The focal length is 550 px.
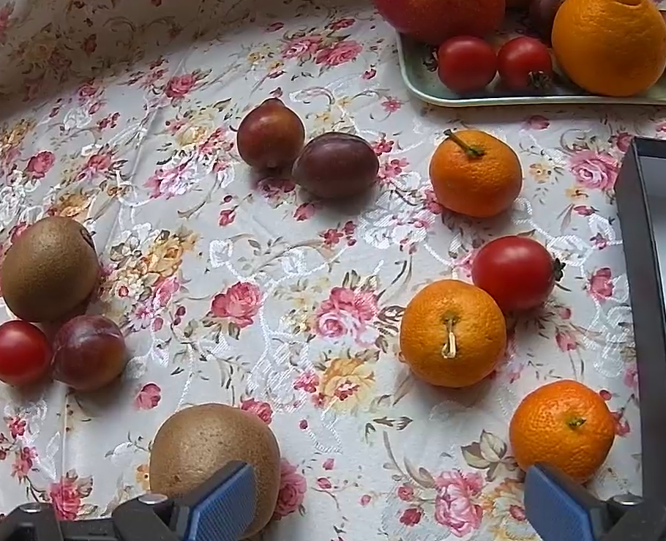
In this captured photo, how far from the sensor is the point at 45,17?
341 mm

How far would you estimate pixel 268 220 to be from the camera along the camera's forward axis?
27.7cm

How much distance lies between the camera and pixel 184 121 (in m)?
0.328

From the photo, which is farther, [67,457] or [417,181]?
[417,181]

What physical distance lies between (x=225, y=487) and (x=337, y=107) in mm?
241

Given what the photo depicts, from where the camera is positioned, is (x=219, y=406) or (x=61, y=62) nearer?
(x=219, y=406)

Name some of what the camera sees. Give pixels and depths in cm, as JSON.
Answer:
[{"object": "plum", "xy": [89, 351], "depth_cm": 23.1}, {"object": "larger tomato", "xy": [515, 273], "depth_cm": 21.2}, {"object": "floral tablecloth", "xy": [241, 275], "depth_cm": 26.3}, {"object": "open box", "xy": [644, 304], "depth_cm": 19.7}]

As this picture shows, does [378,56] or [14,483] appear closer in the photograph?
[14,483]

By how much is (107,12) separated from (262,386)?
307mm

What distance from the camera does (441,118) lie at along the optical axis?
0.967 feet

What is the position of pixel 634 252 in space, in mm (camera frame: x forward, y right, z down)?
(214, 131, -11)

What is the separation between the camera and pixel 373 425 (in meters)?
0.218

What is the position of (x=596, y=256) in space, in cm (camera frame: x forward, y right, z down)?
(23.6, 12.2, -0.9)

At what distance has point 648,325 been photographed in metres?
0.191

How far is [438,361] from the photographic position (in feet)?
0.646

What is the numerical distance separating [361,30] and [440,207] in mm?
159

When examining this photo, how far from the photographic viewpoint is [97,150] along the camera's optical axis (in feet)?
1.088

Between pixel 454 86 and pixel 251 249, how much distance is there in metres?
0.141
